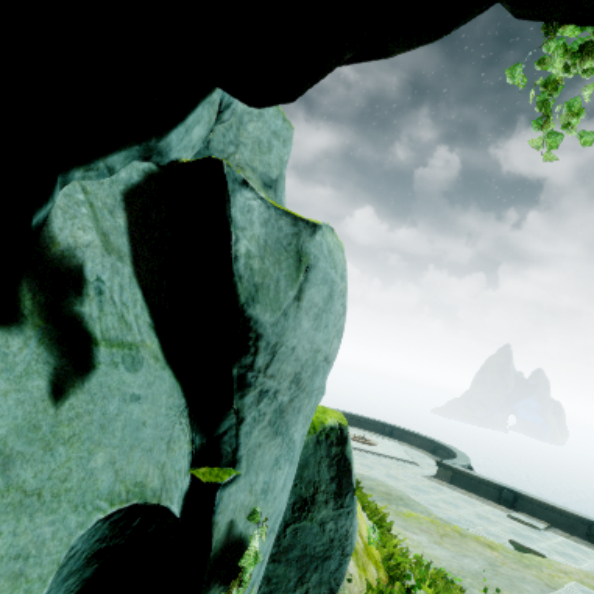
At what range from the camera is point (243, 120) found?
4.09 metres

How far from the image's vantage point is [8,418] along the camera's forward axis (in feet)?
6.31

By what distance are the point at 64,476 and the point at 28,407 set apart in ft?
1.14

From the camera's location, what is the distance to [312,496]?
15.1 feet

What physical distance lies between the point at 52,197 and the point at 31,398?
920mm

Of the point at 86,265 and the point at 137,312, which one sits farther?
the point at 137,312

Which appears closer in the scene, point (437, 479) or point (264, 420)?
point (264, 420)

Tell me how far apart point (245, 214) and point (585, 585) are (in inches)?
567

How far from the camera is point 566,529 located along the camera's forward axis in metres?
19.5

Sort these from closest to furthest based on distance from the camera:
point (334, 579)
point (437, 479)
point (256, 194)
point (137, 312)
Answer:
1. point (137, 312)
2. point (256, 194)
3. point (334, 579)
4. point (437, 479)

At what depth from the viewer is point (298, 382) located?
369 centimetres

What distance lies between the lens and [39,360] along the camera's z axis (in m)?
2.11

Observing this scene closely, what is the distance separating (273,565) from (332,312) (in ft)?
7.73

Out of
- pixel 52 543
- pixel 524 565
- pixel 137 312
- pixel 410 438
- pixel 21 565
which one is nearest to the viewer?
pixel 21 565

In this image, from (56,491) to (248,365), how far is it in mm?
1361

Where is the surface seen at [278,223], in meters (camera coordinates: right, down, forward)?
(-0.12, -0.48, 3.43)

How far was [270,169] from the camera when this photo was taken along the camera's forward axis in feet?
14.5

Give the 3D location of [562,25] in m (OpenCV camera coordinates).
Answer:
(1.90, -1.92, 3.77)

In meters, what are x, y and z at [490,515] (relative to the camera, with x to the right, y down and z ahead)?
(7.84, 8.88, 19.33)

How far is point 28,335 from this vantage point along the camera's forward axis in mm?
2096

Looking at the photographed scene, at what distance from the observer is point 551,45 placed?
3774mm

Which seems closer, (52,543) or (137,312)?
(52,543)

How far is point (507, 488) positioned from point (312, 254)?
22.0 metres
